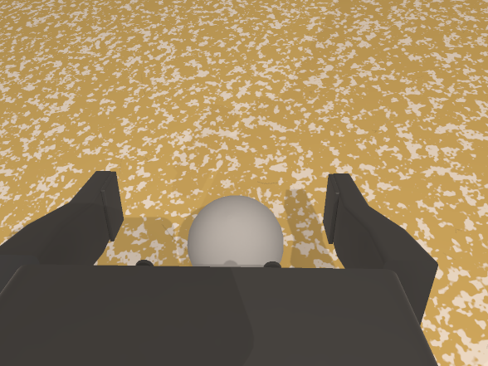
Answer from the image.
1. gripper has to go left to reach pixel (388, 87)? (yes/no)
no
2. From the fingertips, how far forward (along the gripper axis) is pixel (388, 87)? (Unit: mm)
104 millimetres
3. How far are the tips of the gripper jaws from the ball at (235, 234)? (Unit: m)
0.022 metres
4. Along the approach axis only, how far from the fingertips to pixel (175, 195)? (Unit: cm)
3.8 centimetres
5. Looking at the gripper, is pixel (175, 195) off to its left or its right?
left
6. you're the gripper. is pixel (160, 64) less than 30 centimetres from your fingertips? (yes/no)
yes
